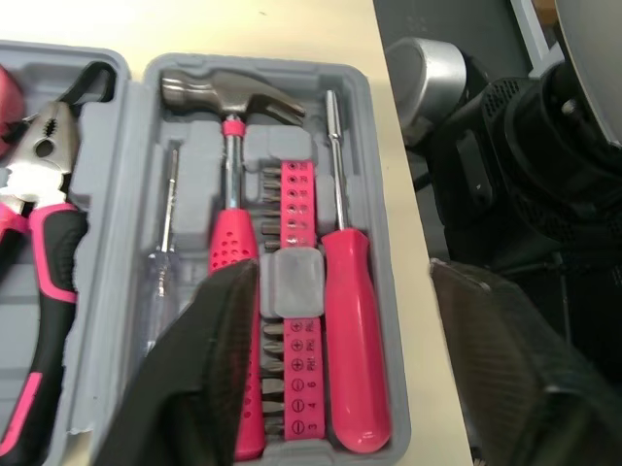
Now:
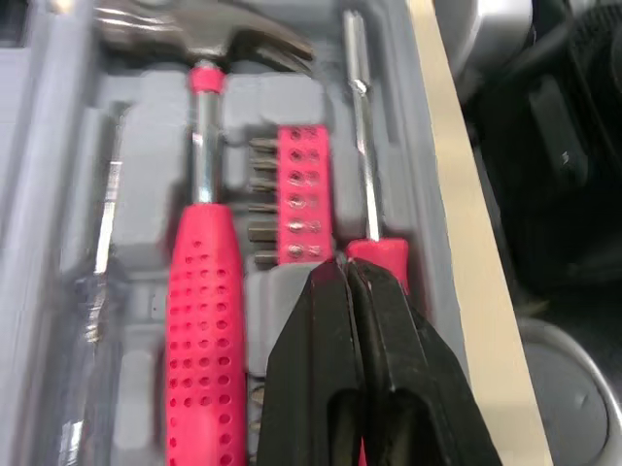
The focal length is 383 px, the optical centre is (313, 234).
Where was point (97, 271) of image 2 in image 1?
[163, 250]
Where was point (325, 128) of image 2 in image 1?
[311, 162]
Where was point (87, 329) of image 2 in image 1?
[158, 285]
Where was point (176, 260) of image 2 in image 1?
[215, 244]
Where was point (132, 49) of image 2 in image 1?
[183, 104]
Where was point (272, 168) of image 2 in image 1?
[276, 187]
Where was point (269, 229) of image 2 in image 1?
[274, 226]
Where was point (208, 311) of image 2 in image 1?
hidden
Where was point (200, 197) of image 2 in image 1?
[230, 205]
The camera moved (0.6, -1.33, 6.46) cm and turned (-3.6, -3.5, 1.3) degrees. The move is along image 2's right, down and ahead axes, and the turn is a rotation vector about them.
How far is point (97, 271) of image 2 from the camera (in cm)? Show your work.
Match in image 1: (163, 250)
Lens distortion: small
Corrected for the turn = (163, 250) rotated by (3.6, 3.5, -1.3) degrees = (190, 229)
Shift in x = 190 − 97 = 93 px
Pixels from centre = 190 − 313 = -123 px
Depth = (focal length × move right − pixels from centre × move ahead) ÷ shift = (383 × 0.6 − (-123) × 6.46) ÷ 93 = (229.8 − (-794.58)) ÷ 93 = 1024.38 ÷ 93 = 11.0 cm
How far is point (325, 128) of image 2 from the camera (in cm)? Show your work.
Match in image 1: (311, 162)
Lens distortion: small
Corrected for the turn = (311, 162) rotated by (3.6, 3.5, -1.3) degrees = (333, 136)
Shift in x = 333 − 325 = 8 px, too small to triangulate
Estimated depth ≈ 12.7 cm
